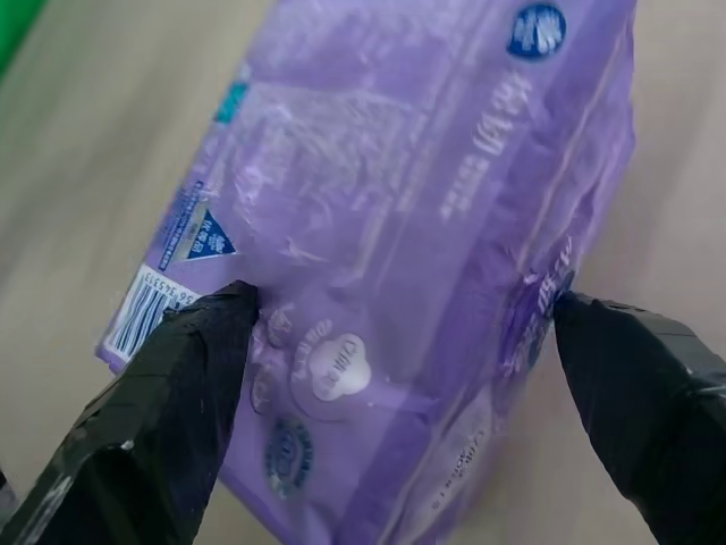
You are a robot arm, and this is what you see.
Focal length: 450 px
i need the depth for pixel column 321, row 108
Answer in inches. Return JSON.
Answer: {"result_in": 4.1}
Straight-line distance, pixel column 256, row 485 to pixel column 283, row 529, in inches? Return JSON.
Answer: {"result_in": 0.4}
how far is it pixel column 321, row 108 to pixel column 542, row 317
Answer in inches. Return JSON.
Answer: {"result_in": 2.7}
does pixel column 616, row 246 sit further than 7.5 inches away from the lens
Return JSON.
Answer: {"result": false}
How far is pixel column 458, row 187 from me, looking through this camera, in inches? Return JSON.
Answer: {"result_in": 3.1}
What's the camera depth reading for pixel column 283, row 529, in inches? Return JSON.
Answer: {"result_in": 3.4}
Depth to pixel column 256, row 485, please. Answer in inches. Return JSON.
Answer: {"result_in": 3.6}
